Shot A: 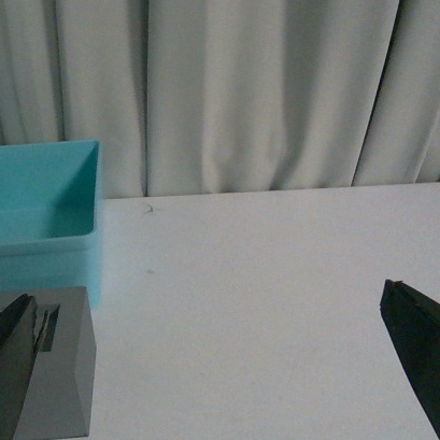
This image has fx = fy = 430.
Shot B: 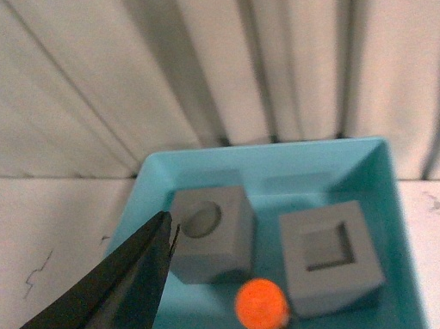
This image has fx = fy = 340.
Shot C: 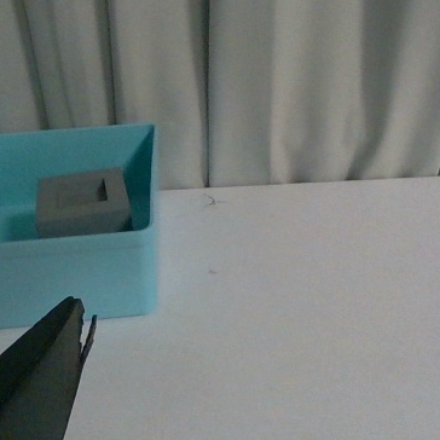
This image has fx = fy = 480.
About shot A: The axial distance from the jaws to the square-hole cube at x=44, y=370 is 0.122 m.
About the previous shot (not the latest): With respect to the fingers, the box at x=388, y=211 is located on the right.
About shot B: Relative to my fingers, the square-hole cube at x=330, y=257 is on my right.
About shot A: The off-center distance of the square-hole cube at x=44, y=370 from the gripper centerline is 0.087 m to the left.
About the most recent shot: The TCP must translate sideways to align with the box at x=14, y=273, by 0.183 m to the left.
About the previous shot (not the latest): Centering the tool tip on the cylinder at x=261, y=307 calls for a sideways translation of 0.015 m to the left.
